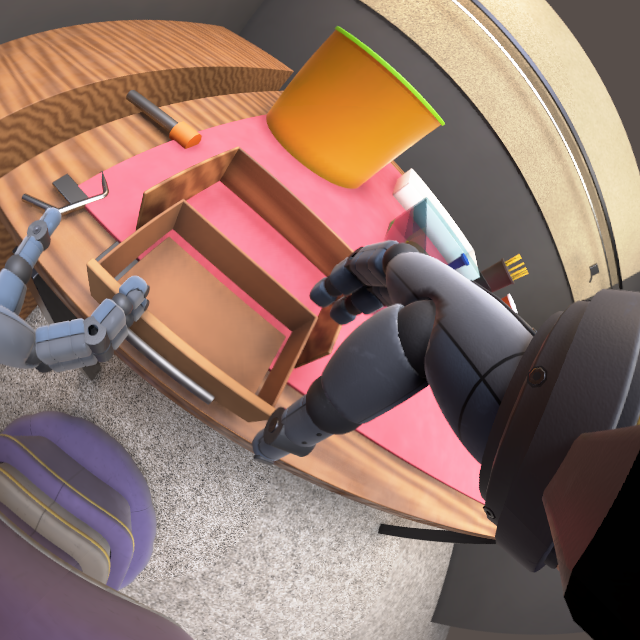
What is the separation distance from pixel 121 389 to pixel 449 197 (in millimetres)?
1992

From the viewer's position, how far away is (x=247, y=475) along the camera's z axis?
90.4 centimetres

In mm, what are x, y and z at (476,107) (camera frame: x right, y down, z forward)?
(894, -1214, 1044)

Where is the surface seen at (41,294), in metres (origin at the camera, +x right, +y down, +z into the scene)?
(-0.356, -0.033, 0.218)

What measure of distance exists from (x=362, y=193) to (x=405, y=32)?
132.1 cm

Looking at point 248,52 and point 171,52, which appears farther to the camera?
point 248,52

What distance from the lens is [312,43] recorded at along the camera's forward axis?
1.041m

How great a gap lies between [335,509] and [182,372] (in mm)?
1220

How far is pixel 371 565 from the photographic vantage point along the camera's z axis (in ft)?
3.357

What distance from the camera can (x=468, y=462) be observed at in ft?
1.639

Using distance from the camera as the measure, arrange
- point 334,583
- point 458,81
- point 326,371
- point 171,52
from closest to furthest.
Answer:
point 326,371 → point 171,52 → point 334,583 → point 458,81

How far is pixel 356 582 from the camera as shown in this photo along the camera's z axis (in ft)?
3.047

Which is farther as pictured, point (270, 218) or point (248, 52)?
point (248, 52)

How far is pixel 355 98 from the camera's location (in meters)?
0.369

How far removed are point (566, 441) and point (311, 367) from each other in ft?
1.021

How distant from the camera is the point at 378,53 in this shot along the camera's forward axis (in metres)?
1.003

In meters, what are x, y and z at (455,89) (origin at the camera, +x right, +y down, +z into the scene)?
(0.765, -1.301, 1.017)

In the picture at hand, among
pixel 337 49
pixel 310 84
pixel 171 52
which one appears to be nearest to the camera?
pixel 337 49

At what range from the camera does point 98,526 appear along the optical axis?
0.259 m

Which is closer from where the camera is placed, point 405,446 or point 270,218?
point 270,218

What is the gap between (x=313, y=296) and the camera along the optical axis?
17.7 cm

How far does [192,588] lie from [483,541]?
115.1 centimetres

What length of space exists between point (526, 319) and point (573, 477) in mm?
2565
